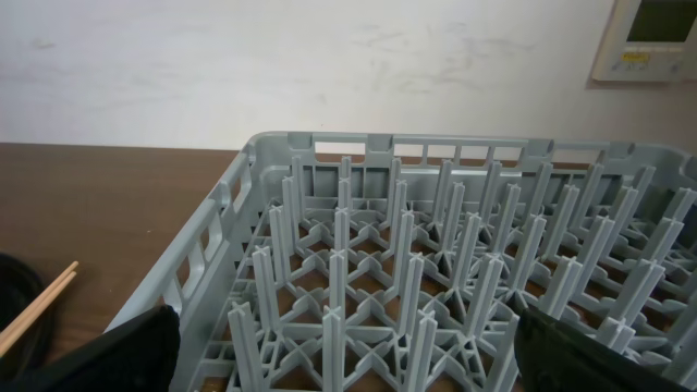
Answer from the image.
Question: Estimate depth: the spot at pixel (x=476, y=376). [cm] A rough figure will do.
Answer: ~24 centimetres

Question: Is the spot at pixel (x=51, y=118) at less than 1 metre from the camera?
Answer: Yes

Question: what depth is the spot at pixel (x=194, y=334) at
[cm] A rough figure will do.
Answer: ~24 centimetres

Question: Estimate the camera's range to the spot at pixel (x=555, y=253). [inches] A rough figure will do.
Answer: ~14 inches

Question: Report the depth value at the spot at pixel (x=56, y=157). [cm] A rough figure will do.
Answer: ~60 centimetres

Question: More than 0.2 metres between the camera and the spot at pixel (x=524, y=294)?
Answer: Yes

